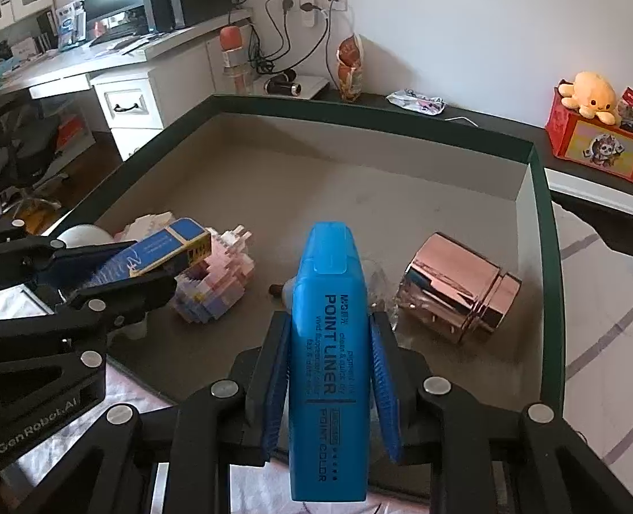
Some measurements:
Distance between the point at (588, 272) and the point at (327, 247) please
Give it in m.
0.195 m

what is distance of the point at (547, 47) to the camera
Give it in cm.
76.2 cm

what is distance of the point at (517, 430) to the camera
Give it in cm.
6.5 cm

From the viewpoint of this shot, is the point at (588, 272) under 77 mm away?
no

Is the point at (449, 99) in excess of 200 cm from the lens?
no

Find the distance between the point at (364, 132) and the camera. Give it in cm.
25.8 cm

